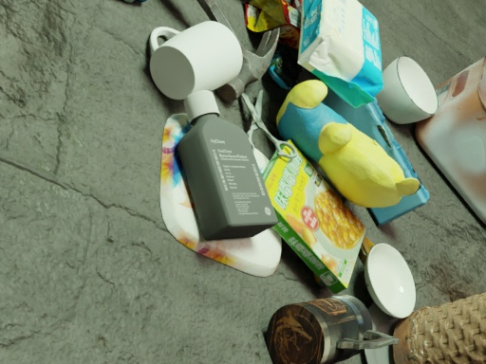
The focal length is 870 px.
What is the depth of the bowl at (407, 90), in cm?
148.1
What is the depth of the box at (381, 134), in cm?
131.2
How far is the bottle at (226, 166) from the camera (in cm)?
100.3
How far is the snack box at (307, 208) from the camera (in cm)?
111.6
